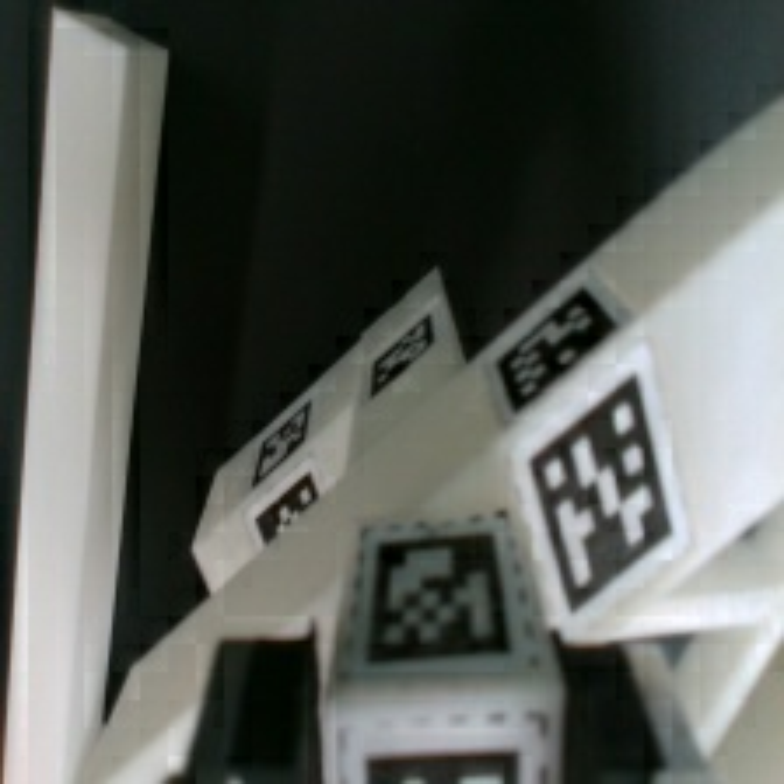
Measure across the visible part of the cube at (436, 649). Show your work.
Actual span ≈ 2.7 cm
Edges: (337, 649), (551, 649)
Span in the image = 551 - 337 = 214 px
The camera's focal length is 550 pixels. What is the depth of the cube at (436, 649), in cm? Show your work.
Distance = focal length * actual span / span in the image = 550 * 2.7 / 214 = 6.9 cm
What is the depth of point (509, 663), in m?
0.067
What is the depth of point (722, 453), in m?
0.097
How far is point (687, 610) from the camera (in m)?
0.113
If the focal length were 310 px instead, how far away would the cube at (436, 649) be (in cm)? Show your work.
Distance = focal length * actual span / span in the image = 310 * 2.7 / 214 = 3.9 cm
